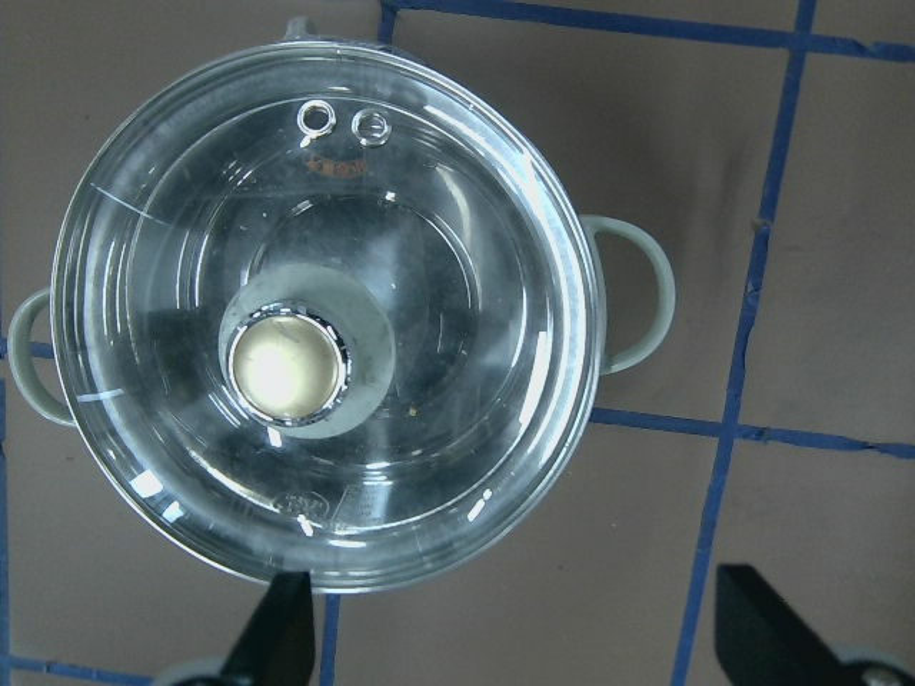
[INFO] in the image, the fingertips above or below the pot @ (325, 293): below
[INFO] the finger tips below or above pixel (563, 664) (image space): above
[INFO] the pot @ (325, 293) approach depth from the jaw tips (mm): 97
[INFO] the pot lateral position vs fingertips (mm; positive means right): -63
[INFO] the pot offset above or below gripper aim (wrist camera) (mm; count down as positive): -66
